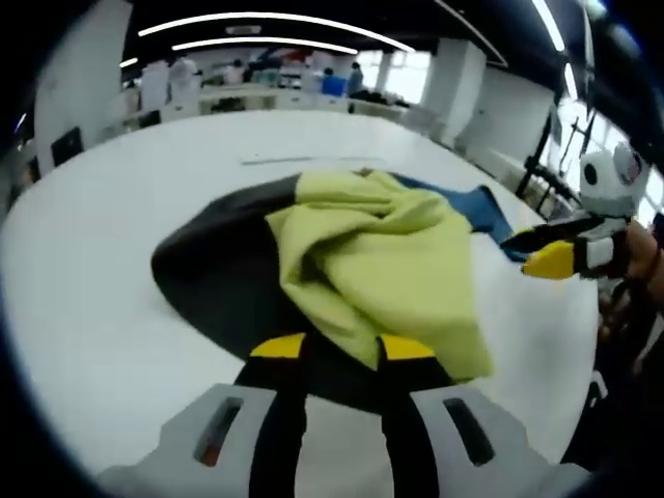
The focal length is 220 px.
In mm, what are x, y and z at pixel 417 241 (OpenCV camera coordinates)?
(78, -4, 214)

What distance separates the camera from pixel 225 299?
13.9cm

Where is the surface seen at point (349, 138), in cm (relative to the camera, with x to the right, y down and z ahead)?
(2.2, -27.9, 53.3)

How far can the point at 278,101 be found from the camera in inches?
67.96

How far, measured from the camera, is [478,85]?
2838mm

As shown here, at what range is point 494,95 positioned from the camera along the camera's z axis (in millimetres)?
2921

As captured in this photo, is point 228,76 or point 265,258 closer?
point 265,258

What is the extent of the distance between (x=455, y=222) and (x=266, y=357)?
279 mm

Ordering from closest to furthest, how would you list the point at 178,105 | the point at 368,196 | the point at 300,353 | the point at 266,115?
the point at 300,353, the point at 368,196, the point at 266,115, the point at 178,105

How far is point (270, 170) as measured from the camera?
315mm

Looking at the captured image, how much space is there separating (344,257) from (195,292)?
0.12 metres

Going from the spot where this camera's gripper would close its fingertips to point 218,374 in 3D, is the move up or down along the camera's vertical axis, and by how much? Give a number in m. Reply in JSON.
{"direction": "down", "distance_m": 0.029}

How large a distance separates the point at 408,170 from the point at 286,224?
1.130 feet

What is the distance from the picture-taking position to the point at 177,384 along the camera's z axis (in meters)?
0.09

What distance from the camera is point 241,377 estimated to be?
69 mm

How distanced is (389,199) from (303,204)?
3.80 inches

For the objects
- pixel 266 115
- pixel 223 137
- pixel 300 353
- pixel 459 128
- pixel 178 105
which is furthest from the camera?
pixel 459 128

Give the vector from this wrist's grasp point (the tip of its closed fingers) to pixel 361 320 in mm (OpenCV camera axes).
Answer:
(15, -4, 7)

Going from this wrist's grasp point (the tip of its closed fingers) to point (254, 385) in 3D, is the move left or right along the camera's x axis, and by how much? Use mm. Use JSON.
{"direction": "left", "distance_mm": 29}

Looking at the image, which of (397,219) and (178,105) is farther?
(178,105)

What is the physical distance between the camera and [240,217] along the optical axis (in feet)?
0.53

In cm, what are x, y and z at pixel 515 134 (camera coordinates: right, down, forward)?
(340.0, -215.3, 287.4)

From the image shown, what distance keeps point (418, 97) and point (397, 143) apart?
4.84 m

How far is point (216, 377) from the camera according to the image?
10.2cm

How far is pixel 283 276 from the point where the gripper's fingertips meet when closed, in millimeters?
45

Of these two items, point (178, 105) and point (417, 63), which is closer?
point (178, 105)

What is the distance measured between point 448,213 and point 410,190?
0.07 metres
